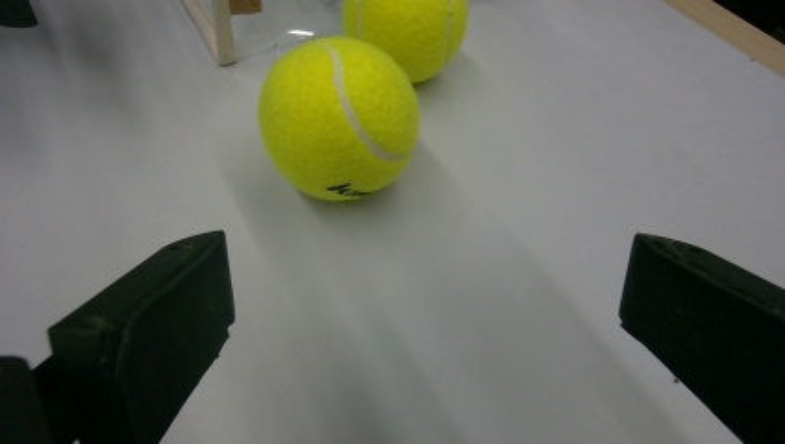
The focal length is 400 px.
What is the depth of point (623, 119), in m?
0.241
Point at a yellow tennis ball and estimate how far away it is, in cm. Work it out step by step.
Location: (339, 110)
Opposite edges: (303, 46), (375, 190)
Span in the image = sqrt((375 - 303)^2 + (190 - 46)^2) = 161 px
Actual span ≈ 6.0 cm
Distance = focal length * actual span / span in the image = 400 * 6.0 / 161 = 14.9 cm
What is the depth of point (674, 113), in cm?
24.8
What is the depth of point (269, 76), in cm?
15.5
